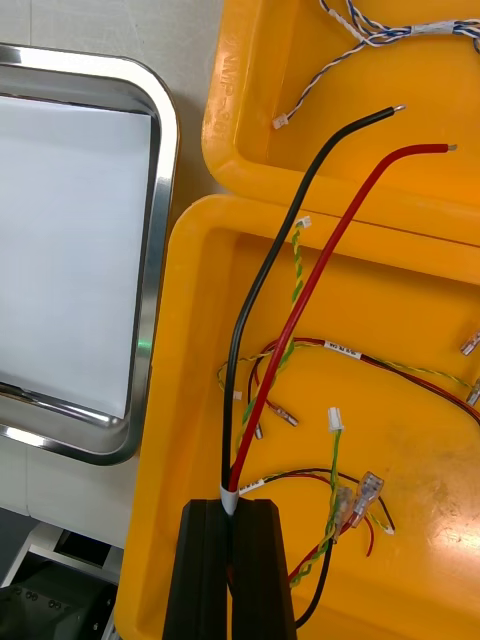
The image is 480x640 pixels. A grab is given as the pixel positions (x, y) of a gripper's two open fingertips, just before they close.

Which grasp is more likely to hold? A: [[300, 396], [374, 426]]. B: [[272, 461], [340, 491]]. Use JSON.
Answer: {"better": "A", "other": "misses"}

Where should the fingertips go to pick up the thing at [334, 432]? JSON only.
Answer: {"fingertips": [[298, 418], [372, 423]]}

